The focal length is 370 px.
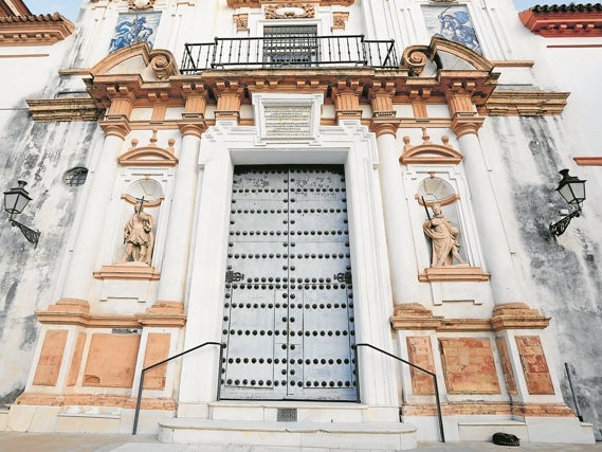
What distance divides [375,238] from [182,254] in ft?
9.10

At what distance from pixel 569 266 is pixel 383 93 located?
3889mm

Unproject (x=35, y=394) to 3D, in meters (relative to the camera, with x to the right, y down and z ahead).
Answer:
(-3.26, 2.06, 4.37)

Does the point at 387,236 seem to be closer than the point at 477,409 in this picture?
No

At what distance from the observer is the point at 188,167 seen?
19.1ft

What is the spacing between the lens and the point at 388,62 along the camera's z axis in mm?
7304

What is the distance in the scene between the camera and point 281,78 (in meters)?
6.26

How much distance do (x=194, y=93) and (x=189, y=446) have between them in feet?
17.4

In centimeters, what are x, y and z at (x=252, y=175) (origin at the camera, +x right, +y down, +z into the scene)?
(-86, -89, 641)

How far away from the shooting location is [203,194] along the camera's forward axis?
18.4 ft

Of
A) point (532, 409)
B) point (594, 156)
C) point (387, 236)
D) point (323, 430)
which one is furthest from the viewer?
point (594, 156)

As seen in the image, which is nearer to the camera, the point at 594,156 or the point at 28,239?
the point at 28,239

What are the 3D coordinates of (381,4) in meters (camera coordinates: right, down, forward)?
(1.80, -5.01, 8.48)

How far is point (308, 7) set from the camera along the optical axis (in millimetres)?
8635

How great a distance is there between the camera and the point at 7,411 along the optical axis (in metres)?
4.30

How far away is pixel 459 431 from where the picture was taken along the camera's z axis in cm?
434

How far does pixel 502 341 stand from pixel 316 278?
250cm

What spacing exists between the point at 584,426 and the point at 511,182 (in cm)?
353

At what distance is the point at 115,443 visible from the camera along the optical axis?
3647 millimetres

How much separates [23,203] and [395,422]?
582 centimetres

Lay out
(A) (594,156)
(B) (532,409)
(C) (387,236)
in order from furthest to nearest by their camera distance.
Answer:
1. (A) (594,156)
2. (C) (387,236)
3. (B) (532,409)

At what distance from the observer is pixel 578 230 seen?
5.94m
